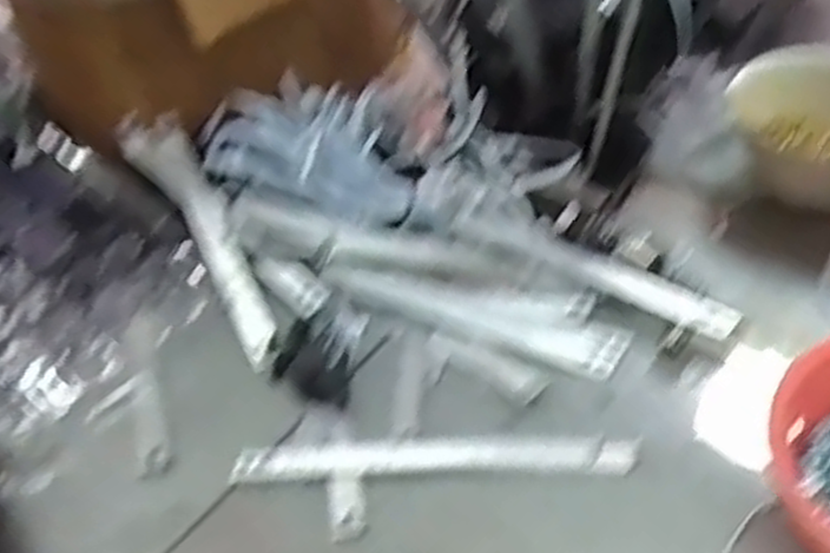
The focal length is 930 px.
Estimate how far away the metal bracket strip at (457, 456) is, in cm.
57.5
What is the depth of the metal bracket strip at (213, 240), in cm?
70.8
